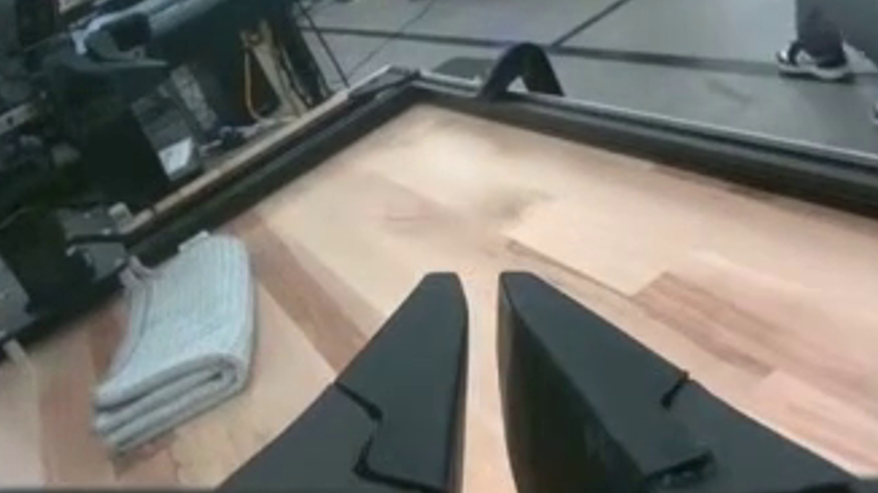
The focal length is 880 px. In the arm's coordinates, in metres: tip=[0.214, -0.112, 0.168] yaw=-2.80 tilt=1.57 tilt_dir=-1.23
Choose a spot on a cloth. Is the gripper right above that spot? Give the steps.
Cloth: pixel (184, 359)
Where the gripper would land: below the picture
Offset right in the picture ≈ -0.214 m
Offset up in the picture ≈ 0.339 m
Picture right, in the arm's axes = (cos(yaw), sin(yaw)) = (cos(-2.80), sin(-2.80)) = (-0.942, -0.335)
Picture up, in the arm's axes = (-sin(yaw), cos(yaw)) = (0.335, -0.942)
Move = offset right × picture right + offset up × picture up = -0.214 × (-0.942, -0.335) + 0.339 × (0.335, -0.942) = (0.315, -0.248) m
Goal = tip + move = (0.214, -0.112) + (0.315, -0.248) = (0.529, -0.360) m
Distance to move = √(0.315² + (-0.248)²) = 0.401 m
Lined up (within 0.02 m)? 0.401 ≥ 0.02, so no
